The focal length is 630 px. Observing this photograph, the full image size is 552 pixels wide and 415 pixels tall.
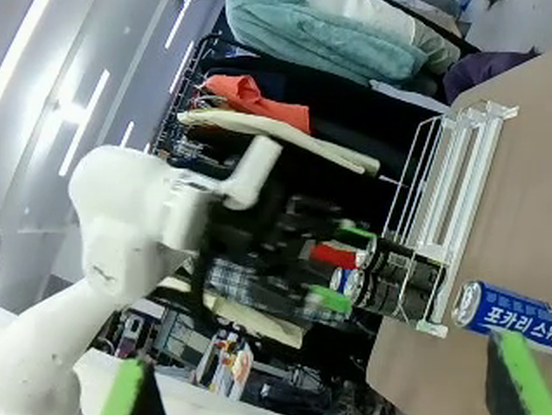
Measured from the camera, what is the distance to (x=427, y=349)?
92.9cm

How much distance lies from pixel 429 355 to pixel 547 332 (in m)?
0.344

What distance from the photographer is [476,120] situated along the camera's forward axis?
3.361 feet

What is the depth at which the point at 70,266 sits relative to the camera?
4.445m

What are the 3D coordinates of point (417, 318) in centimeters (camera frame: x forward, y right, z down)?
(100.2, 22.8, 18.5)

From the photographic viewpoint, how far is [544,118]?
81.3 centimetres

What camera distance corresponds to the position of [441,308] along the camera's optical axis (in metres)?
0.936

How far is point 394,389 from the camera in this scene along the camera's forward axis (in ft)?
3.296

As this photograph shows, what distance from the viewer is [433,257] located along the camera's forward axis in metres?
1.015

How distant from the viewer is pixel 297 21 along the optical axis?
63.04 inches

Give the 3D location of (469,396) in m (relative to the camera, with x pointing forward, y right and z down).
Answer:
(0.768, 0.245, 0.251)

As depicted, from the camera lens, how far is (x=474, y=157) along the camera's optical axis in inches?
38.86

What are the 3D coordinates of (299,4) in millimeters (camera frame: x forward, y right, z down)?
(1605, 57, -537)
